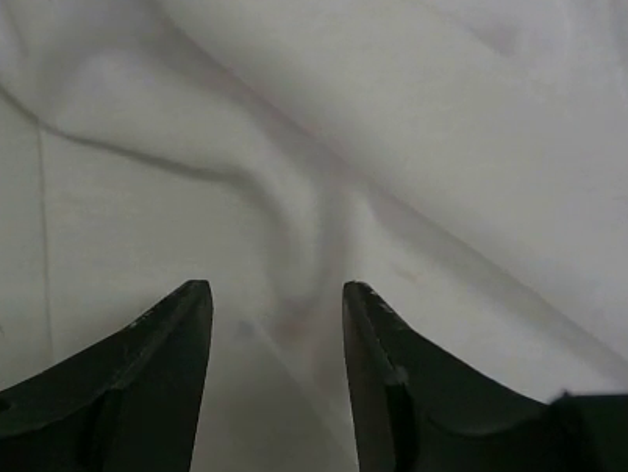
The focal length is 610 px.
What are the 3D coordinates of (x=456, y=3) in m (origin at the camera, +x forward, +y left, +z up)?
(0.188, -0.044, 0.071)

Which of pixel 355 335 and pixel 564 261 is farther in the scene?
pixel 564 261

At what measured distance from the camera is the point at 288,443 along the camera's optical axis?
6.91 inches

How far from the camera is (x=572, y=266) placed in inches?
7.28

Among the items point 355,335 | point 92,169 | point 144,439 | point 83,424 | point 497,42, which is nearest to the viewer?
point 83,424

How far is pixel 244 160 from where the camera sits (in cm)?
17.5

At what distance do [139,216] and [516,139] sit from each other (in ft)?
0.368

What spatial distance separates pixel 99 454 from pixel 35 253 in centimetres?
10.7

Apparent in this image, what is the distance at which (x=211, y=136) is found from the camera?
0.174 metres

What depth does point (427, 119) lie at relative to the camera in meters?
0.175

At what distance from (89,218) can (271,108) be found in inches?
2.37

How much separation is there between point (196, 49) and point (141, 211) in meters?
0.049

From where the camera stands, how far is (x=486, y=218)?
0.180 metres

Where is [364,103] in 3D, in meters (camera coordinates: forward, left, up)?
(0.169, -0.014, 0.037)

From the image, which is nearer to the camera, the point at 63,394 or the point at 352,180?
the point at 63,394

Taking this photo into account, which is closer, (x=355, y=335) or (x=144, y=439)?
(x=144, y=439)

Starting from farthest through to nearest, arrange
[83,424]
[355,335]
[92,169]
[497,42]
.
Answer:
1. [497,42]
2. [92,169]
3. [355,335]
4. [83,424]

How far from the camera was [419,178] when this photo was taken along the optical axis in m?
0.175

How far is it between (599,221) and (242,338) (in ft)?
0.371

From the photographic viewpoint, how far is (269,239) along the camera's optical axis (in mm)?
176

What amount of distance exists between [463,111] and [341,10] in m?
0.045

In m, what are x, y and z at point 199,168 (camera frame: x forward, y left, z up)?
(0.173, 0.033, 0.019)

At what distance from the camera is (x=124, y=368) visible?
0.091 m
